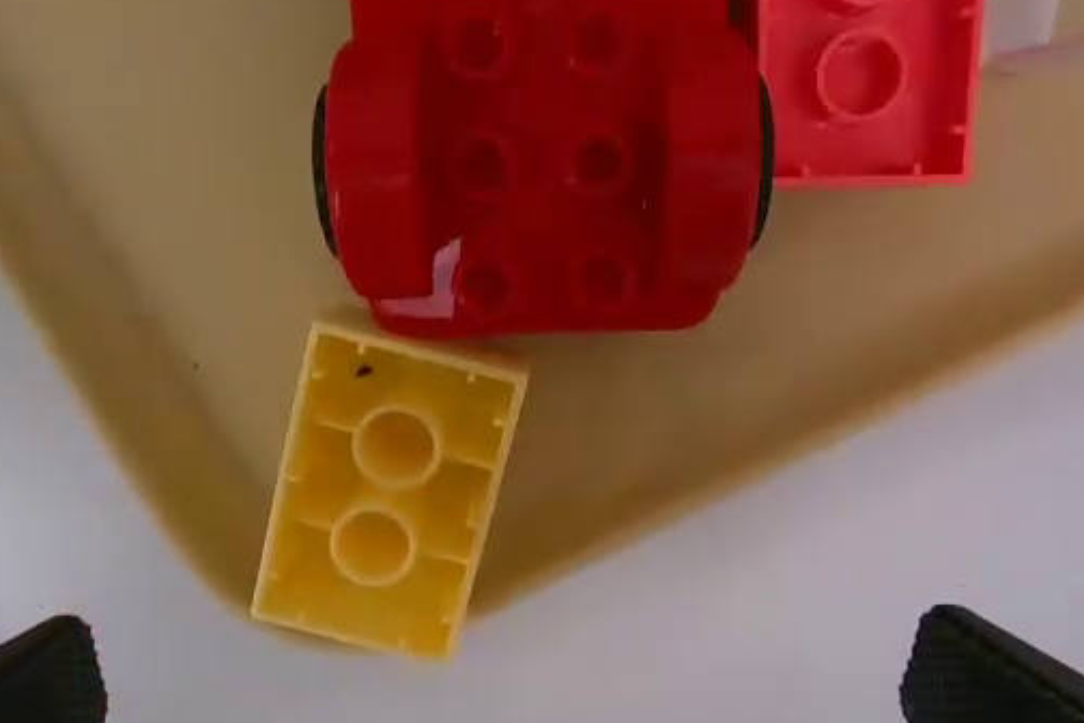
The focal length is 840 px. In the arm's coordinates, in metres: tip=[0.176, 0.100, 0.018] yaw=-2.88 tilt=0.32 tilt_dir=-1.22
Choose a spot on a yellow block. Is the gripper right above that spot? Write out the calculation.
Yellow block: pixel (377, 491)
Where the gripper would land: (514, 506)
Error right in the picture: about -0.022 m
Error up in the picture: about 0.008 m
Picture right, in the arm's axes = (cos(yaw), sin(yaw)) = (cos(-2.88), sin(-2.88)) = (-0.966, -0.259)
Picture up, in the arm's axes = (-sin(yaw), cos(yaw)) = (0.259, -0.966)
Move = error right * picture right + error up * picture up = -0.022 * (-0.966, -0.259) + 0.008 * (0.259, -0.966) = (0.023, -0.002) m
Goal = tip + move = (0.176, 0.100) + (0.023, -0.002) = (0.199, 0.098) m
Distance to move = sqrt(0.023^2 + (-0.002)^2) = 0.023 m
Lined up (within 0.02 m)? 0.023 >= 0.02, so no
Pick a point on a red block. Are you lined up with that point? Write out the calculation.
Red block: pixel (867, 24)
Where the gripper would land: (514, 506)
Error right in the picture: about 0.049 m
Error up in the picture: about 0.076 m
Picture right, in the arm's axes = (cos(yaw), sin(yaw)) = (cos(-2.88), sin(-2.88)) = (-0.966, -0.259)
Picture up, in the arm's axes = (-sin(yaw), cos(yaw)) = (0.259, -0.966)
Move = error right * picture right + error up * picture up = 0.049 * (-0.966, -0.259) + 0.076 * (0.259, -0.966) = (-0.028, -0.086) m
Goal = tip + move = (0.176, 0.100) + (-0.028, -0.086) = (0.148, 0.014) m
Distance to move = sqrt((-0.028)^2 + (-0.086)^2) = 0.090 m
Lined up (within 0.02 m)? 0.090 >= 0.02, so no
